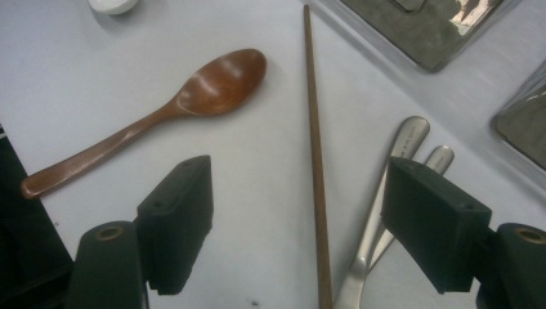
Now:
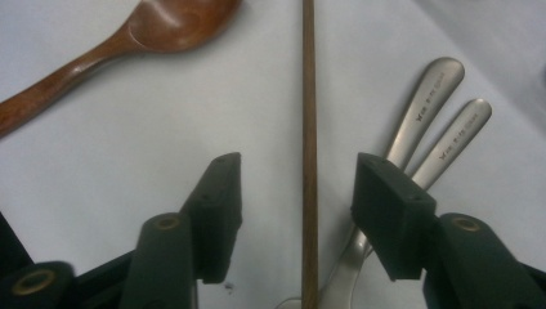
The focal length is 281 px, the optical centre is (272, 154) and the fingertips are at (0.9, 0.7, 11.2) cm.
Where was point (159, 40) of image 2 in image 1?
[200, 106]
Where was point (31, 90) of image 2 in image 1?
[101, 144]
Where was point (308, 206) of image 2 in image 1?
[320, 229]
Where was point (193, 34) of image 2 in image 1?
[226, 102]
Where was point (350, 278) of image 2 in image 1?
[358, 288]
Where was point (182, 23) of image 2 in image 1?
[218, 94]
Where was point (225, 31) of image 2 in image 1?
[250, 100]
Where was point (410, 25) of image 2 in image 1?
[386, 93]
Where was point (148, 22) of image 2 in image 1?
[194, 93]
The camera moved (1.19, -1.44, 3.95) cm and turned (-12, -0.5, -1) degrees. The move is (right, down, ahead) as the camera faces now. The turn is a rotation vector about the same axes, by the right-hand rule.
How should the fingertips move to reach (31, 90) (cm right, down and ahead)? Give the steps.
Same point in image 1: (101, 144)
Lens distortion: small
Corrected for the turn = (101, 144) rotated by (12, 0.5, 1) degrees = (100, 81)
Disparity in x = 100 - 31 = 69 px
Pixels from centre = 100 - 272 = -172 px
Depth = (focal length * move right - pixels from centre * move ahead) / disparity = (281 * 1.19 - (-172) * 3.95) / 69 = (334.39 - (-679.4)) / 69 = 1013.79 / 69 = 14.7 cm
Right of the camera: about -12.8 cm
Down from the camera: about -3.4 cm
Offset = (right, down, depth) - fingertips = (-12.8, -3.4, 14.7) - (0.9, 0.7, 11.2) = (-13.7, -4.1, 3.5) cm
Would closing now pinch that exact spot? no
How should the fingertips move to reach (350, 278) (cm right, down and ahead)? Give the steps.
Same point in image 1: (358, 288)
Lens distortion: small
Corrected for the turn = (358, 288) rotated by (12, 0.5, 1) degrees = (353, 223)
Disparity in y = 223 - 278 = -55 px
Pixels from centre = 223 - 154 = 69 px
Depth = (focal length * move down - pixels from centre * move ahead) / disparity = (281 * (-1.44) - 69 * 3.95) / (-55) = (-404.64 - 272.55) / (-55) = -677.19 / (-55) = 12.3 cm
Right of the camera = (x - centre x) * depth / focal length = (350 - 272) * 12.3 / 281 = 3.4 cm
Down from the camera = (y - centre y) * depth / focal length = (278 - 154) * 12.3 / 281 = 5.4 cm
Offset = (right, down, depth) - fingertips = (3.4, 5.4, 12.3) - (0.9, 0.7, 11.2) = (2.5, 4.7, 1.1) cm
Would closing now pinch that exact spot? no
